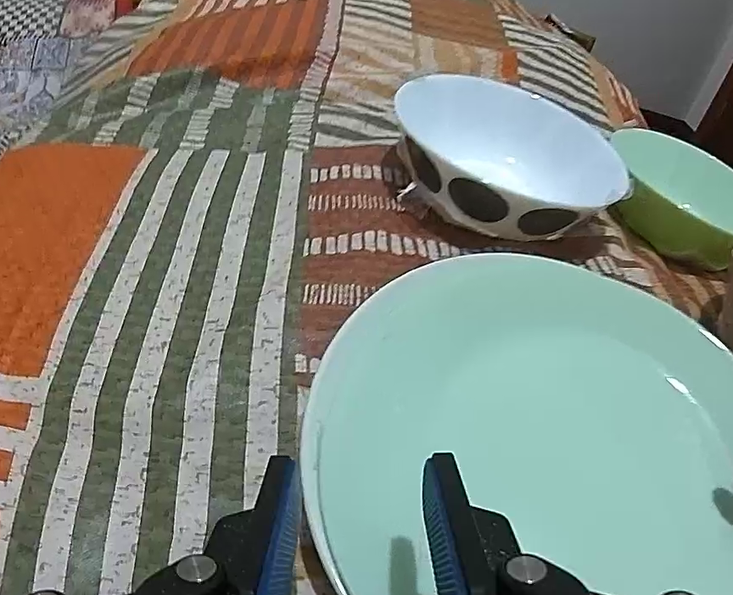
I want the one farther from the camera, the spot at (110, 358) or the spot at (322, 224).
The spot at (322, 224).
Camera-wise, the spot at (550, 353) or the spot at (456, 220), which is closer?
The spot at (550, 353).
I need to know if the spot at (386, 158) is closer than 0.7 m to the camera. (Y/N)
Y.
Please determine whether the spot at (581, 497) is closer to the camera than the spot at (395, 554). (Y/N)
N.
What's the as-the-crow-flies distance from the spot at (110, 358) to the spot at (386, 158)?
0.207 m.
